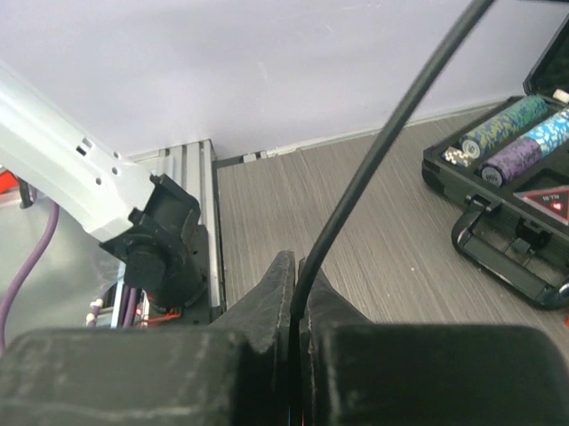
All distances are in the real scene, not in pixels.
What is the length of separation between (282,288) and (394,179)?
0.469 m

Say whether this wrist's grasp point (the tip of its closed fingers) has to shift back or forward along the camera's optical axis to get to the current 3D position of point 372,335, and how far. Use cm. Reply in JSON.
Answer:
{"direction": "back", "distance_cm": 11.6}

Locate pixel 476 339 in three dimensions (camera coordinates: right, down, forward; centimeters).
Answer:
(1.7, 1.1, 3.3)

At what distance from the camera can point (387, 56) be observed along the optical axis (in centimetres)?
62.3

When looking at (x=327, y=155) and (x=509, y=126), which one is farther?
(x=327, y=155)

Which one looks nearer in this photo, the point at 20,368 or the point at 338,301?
the point at 20,368

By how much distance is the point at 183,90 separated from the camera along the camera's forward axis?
0.622 metres

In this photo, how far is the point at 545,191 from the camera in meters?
0.415

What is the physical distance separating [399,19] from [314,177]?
0.279 metres

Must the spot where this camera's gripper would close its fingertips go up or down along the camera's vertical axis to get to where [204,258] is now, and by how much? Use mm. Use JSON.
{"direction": "down", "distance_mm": 37}

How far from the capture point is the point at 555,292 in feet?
1.169

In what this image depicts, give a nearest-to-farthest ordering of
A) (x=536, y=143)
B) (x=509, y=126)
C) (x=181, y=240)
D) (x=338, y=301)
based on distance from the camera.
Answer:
(x=338, y=301) < (x=181, y=240) < (x=536, y=143) < (x=509, y=126)

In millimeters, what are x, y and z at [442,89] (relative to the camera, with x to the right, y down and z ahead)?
(285, -223, 679)

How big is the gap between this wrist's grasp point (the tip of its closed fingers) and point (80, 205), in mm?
247

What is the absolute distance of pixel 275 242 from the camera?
49.6 cm

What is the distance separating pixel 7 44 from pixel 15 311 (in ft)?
1.177

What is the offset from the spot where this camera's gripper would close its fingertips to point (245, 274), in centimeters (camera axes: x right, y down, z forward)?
(-5.1, 5.5, 32.0)

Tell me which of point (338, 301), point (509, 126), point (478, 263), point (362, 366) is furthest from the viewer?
point (509, 126)

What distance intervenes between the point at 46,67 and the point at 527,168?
2.169 feet

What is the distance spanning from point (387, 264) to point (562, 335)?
18.2 cm

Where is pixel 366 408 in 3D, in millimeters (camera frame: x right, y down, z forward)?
(7, 15, 30)

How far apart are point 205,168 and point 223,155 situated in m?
0.091

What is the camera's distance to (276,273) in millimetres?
120

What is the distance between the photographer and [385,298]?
41.4 centimetres

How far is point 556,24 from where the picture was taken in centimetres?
61.9

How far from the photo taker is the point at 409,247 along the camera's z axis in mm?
456
